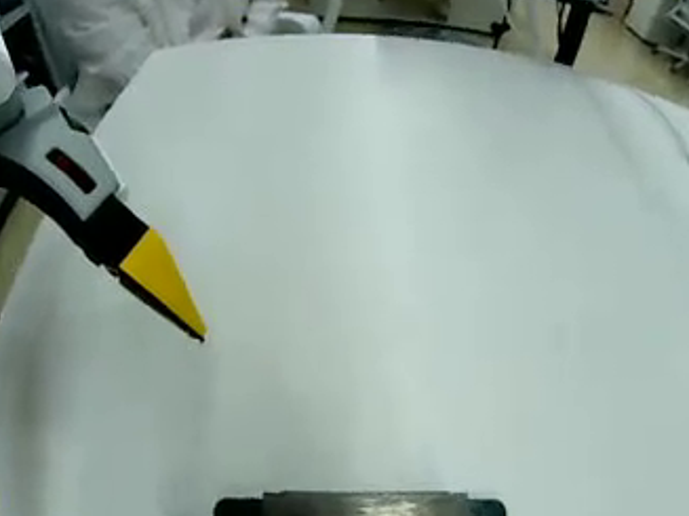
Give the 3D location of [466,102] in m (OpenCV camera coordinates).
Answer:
(0.115, -0.156, 0.406)

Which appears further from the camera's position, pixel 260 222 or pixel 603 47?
pixel 603 47

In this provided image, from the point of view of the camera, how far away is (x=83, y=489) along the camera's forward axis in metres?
0.177

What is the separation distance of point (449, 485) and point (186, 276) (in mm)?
192

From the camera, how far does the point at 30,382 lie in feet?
0.705

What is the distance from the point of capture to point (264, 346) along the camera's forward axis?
0.233 m

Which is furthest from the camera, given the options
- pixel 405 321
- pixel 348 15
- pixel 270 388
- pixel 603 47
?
pixel 603 47

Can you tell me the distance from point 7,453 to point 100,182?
0.171 metres

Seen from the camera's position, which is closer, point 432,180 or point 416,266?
point 416,266

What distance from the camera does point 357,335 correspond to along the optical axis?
0.239 m

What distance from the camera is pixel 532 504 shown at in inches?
7.12

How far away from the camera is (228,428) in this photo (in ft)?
0.666

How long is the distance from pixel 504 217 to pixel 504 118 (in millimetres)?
143

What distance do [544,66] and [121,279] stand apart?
54.1 cm

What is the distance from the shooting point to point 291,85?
1.355 ft

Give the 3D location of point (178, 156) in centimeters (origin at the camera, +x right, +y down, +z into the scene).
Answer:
(-13.2, -8.8, 34.0)

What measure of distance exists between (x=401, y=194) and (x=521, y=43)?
243.3 centimetres

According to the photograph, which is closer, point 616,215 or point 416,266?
point 416,266

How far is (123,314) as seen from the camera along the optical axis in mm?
245

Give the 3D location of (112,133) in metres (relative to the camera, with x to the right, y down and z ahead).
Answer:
(-0.213, -0.130, 0.373)

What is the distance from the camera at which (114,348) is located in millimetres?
230

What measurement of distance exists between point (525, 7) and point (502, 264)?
298.6 centimetres

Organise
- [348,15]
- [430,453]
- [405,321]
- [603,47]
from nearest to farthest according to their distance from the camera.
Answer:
[430,453], [405,321], [348,15], [603,47]
